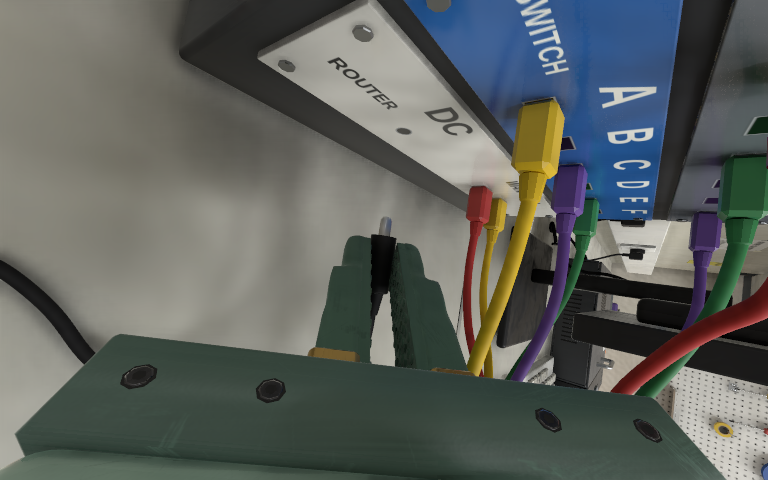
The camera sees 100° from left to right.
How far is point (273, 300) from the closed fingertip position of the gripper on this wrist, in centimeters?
6.3

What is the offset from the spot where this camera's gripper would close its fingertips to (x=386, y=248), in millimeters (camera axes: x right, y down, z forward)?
(3, -5, -7)

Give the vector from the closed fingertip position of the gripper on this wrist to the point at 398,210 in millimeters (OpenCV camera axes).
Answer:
(13, -31, 97)

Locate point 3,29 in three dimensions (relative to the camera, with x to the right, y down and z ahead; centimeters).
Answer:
(-11.0, -6.1, 9.4)

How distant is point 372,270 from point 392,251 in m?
0.01

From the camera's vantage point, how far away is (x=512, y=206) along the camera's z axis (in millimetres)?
266

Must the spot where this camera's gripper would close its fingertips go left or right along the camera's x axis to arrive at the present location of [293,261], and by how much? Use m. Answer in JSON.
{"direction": "left", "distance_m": 0.048}

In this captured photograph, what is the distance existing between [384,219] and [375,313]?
1.68 inches

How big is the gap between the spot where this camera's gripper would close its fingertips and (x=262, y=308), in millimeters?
67

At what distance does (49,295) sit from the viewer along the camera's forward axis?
0.11 metres

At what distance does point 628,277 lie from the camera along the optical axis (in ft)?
6.23

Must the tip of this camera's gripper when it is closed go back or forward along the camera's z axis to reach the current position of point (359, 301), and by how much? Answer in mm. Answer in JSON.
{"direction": "back", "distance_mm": 50}

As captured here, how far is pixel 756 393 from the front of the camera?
1506mm

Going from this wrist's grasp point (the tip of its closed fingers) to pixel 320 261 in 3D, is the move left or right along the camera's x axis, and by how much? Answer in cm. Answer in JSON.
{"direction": "left", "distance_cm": 3.6}

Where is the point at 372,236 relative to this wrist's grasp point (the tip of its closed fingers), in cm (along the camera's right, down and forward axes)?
(-0.3, -1.0, -0.4)

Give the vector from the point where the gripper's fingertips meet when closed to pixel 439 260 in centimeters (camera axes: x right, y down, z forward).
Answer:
(5.4, 1.1, 15.3)

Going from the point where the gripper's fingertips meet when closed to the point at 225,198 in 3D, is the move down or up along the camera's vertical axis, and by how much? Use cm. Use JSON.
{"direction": "up", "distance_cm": 2.7}

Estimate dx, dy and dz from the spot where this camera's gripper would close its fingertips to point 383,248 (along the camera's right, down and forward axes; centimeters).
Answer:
(0.2, -0.5, -0.7)

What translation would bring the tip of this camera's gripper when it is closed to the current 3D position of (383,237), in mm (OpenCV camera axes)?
(2, -10, -7)
